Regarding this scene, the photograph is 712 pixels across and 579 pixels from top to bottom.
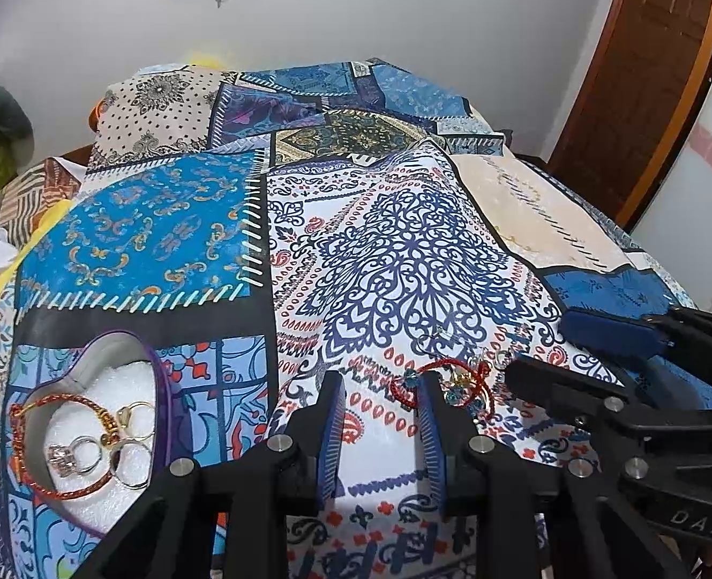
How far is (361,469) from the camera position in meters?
0.10

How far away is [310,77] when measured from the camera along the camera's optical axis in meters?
0.65

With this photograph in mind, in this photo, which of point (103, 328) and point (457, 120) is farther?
point (457, 120)

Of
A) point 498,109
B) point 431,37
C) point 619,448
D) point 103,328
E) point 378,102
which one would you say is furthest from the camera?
point 498,109

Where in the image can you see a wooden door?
(644,77)

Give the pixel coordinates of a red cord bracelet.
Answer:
[449,369]

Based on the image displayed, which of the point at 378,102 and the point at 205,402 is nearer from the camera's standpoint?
the point at 205,402

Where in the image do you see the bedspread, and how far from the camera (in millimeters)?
(403, 254), 168 millimeters

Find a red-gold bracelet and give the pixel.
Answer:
(25, 447)

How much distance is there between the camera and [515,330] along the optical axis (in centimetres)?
14.7

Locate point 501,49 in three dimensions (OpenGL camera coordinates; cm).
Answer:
(71.5, 125.4, -123.9)

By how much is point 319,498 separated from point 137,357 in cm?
11.6

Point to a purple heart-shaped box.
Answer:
[165, 383]

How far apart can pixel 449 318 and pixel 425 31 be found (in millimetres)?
1556

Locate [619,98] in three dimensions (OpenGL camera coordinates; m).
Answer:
(1.399, 1.074, -1.130)

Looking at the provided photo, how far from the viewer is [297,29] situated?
1.01 metres

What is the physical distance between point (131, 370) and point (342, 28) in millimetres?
1454

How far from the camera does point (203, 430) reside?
0.14 meters

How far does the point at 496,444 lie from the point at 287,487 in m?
0.05

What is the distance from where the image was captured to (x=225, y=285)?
0.20 metres

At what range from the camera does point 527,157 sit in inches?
74.92

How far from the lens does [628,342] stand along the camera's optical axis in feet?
0.38
